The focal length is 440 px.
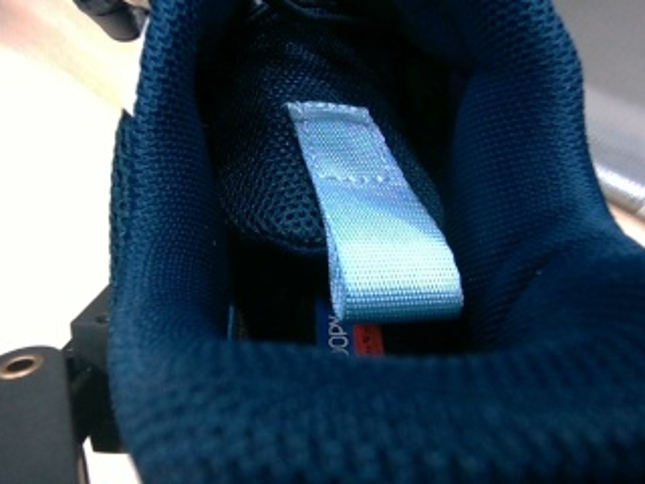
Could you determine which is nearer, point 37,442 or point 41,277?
point 37,442

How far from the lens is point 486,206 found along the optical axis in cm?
7.4

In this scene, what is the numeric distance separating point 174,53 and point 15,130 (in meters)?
0.180

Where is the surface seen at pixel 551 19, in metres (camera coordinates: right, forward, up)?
(0.035, 0.069, 0.034)

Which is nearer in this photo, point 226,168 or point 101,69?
point 226,168

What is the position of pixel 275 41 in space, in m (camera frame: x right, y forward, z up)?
(-0.010, 0.090, 0.041)

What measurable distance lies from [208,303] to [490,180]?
1.96 inches

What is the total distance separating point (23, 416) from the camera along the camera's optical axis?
0.207 ft

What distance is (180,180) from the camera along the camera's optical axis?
0.066m

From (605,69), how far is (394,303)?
0.226 metres

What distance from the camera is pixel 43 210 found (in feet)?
0.561

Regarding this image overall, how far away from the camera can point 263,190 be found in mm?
81

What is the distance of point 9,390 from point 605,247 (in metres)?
0.093

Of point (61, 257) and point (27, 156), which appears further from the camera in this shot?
point (27, 156)

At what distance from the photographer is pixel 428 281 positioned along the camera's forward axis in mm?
74

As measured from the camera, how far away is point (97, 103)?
20.9 cm

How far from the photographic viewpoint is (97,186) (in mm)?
179

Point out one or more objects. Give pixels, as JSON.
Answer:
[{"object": "dark blue mesh collar", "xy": [523, 341]}]
